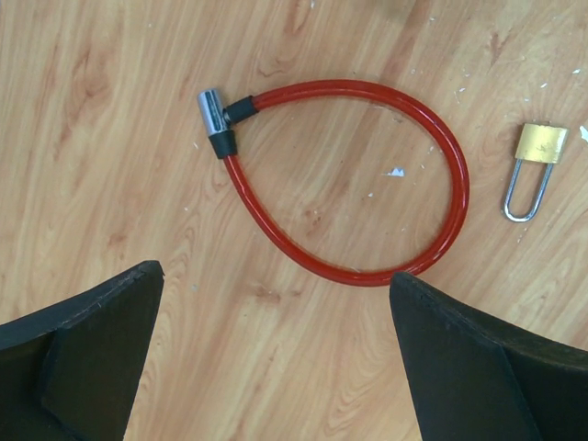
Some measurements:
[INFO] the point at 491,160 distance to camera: 314 millimetres
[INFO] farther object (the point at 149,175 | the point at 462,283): the point at 149,175
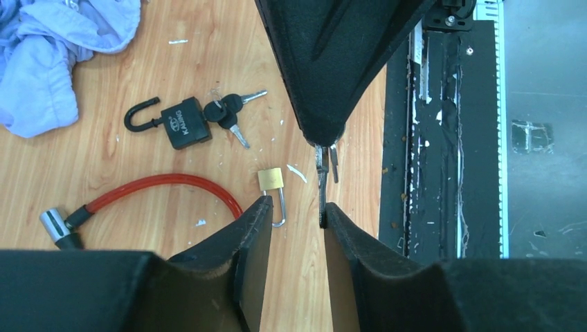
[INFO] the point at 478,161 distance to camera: 394 millimetres
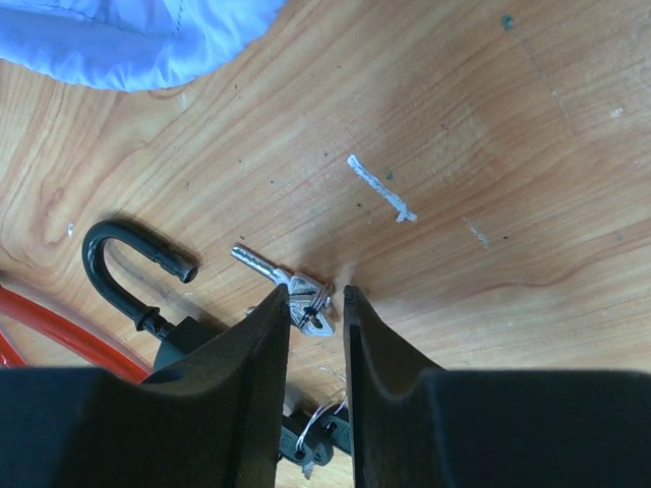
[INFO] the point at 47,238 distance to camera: 217 millimetres
